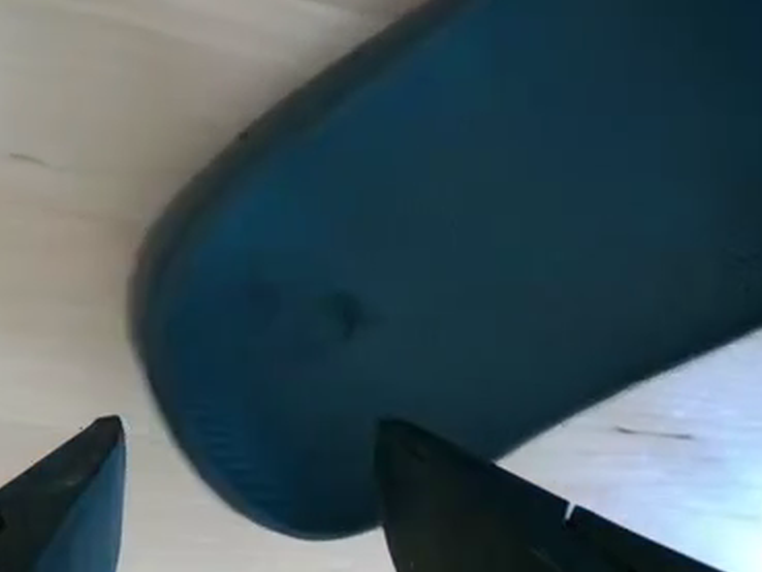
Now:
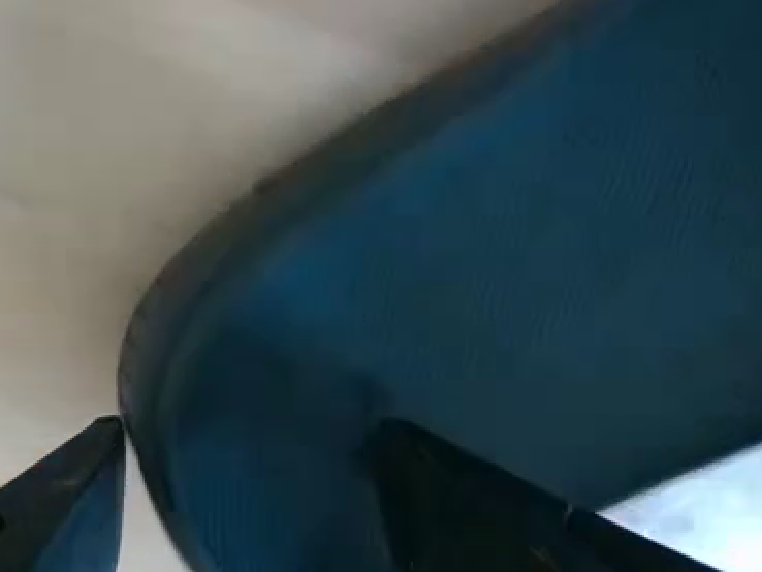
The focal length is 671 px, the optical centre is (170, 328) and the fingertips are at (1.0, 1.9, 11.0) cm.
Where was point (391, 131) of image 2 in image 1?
[348, 77]
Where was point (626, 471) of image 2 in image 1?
[617, 367]
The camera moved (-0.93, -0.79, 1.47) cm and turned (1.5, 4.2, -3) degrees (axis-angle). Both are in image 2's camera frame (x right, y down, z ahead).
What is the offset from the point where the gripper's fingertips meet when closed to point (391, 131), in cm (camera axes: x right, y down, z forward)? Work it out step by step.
Match in image 1: (348, 77)
Lens distortion: small
With the camera's turn undone = (348, 77) rotated by (-1.5, -4.2, 3) degrees = (307, 109)
Parallax in x = 307 - 391 = -84 px
Pixels from centre = 307 - 170 = 137 px
Depth = (focal length · move right - pixels from centre · move ahead) / parallax = (671 · (-0.93) - 137 · 1.47) / (-84) = (-624.03 - 201.39) / (-84) = -825.42 / (-84) = 9.8 cm
Right of the camera = (x - centre x) · depth / focal length = (391 - 170) · 9.8 / 671 = 3.2 cm
Down from the camera = (y - centre y) · depth / focal length = (131 - 328) · 9.8 / 671 = -2.9 cm
Offset = (right, down, depth) - fingertips = (3.2, -2.9, 9.8) - (1.0, 1.9, 11.0) = (2.2, -4.8, -1.2) cm
Would closing now pinch that exact spot? no
